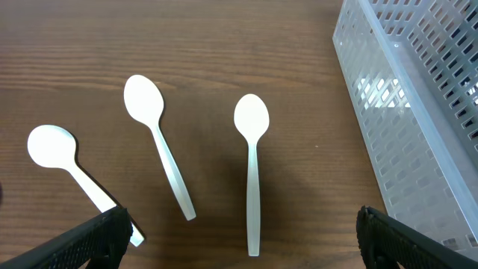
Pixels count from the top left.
Prompt: Suppose you stand behind the camera facing the same way. Which shoulder, right or left, is the white basket seen at column 405, row 40 farther from?
Response: left

Prompt: To stop the white spoon seen at column 52, row 143 from being pushed sideways into the white utensil seen at column 251, row 114, which side of the white spoon seen at column 52, row 143 should a stopper go on, right or left, as the camera sees it?
Response: right

Prompt: Would sliding the white spoon seen at column 52, row 143 leftward in the image start closing the horizontal gap to the white utensil seen at column 251, row 114?
Response: no

